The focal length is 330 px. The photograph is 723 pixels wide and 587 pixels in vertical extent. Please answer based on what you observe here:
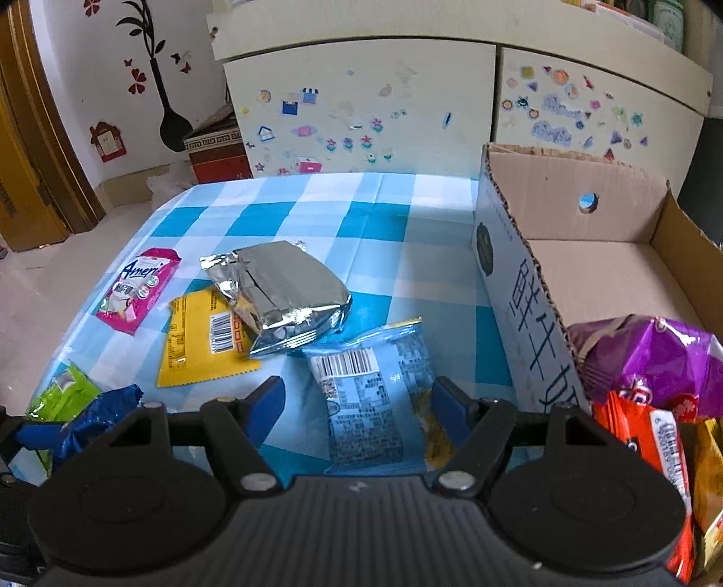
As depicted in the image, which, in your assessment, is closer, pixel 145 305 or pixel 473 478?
pixel 473 478

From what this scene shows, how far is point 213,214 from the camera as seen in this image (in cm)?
32.3

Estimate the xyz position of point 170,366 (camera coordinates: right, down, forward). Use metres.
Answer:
(-0.118, 0.040, 0.187)

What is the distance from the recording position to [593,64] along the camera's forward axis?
19.1cm

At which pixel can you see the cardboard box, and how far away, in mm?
(588, 270), 206 mm

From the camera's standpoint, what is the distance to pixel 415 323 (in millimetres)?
196

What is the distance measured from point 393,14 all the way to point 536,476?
32.0 cm

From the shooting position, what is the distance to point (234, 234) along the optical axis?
29.1 centimetres

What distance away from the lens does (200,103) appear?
73.1 cm

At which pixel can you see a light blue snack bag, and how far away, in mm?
(375, 388), 158 mm

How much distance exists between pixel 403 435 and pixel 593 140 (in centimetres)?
33.1

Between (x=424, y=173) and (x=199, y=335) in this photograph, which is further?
(x=424, y=173)

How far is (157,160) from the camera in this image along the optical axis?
2.901ft

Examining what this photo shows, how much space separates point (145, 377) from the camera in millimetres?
196

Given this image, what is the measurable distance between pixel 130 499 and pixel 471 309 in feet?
0.665

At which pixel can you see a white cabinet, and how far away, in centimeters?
[406,104], 27.5 centimeters

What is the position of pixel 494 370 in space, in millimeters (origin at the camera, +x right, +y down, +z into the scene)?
(77, 38, 176)

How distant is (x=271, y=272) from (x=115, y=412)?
12.4 centimetres

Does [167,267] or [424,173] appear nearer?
[167,267]

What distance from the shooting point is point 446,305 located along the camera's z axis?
21.1 cm
